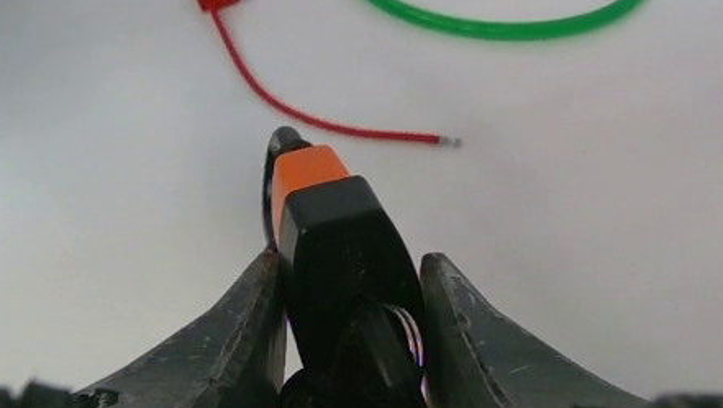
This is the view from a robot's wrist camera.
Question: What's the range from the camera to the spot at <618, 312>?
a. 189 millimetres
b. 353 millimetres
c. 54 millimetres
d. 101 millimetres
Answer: b.

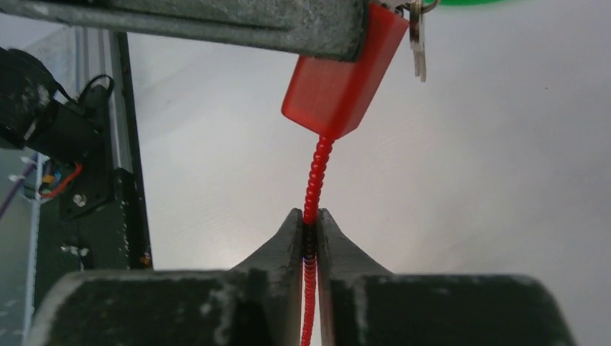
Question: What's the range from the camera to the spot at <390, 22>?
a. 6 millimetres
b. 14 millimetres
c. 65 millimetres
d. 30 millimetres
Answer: c.

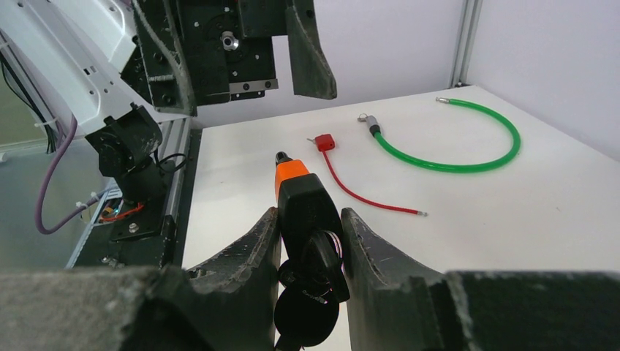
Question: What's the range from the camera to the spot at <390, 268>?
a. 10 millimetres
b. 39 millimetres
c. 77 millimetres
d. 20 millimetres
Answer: c.

